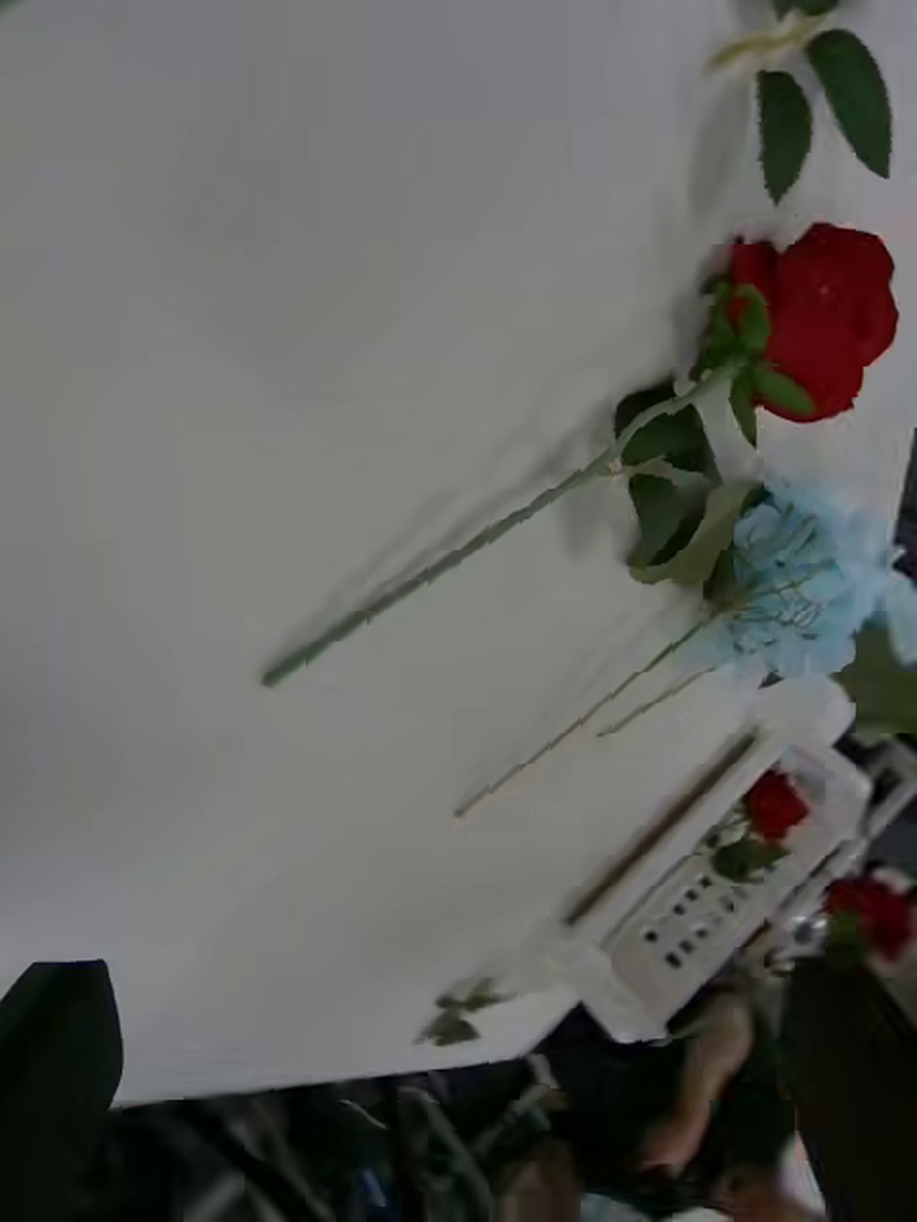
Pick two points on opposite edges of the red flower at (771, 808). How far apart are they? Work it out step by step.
Physical size ≈ 7.1 cm
Edges: (752, 828), (794, 786)
Size in the image = sqrt((794 - 752)^2 + (828 - 786)^2) = 59 px
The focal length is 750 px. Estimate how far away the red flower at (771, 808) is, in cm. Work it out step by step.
Distance = focal length * physical size / size in the image = 750 * 7.1 / 59 = 90.3 cm
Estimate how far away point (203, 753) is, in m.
0.311
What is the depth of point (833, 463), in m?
0.534
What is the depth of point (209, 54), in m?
0.173
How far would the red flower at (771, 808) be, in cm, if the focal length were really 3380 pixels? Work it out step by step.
Distance = focal length * physical size / size in the image = 3380 * 7.1 / 59 = 406.7 cm
